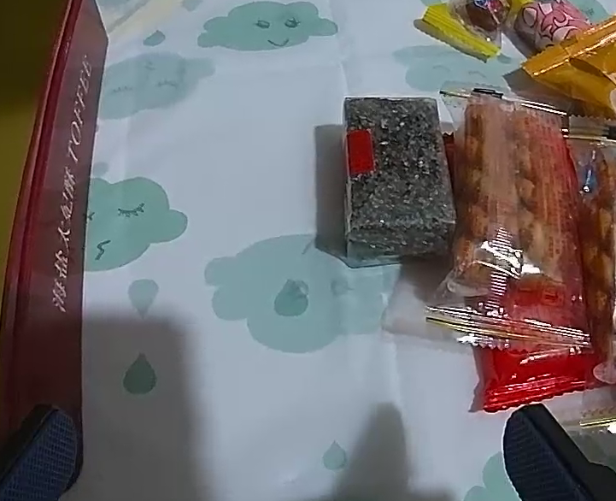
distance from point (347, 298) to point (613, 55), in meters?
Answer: Estimated: 0.165 meters.
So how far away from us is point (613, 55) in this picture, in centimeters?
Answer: It's roughly 20.0 centimeters from the lens.
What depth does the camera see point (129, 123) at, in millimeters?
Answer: It's 223 millimeters away.
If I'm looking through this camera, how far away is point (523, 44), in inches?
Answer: Close to 9.8 inches.
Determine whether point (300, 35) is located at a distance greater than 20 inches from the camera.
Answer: no
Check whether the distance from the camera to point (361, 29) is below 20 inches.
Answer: yes
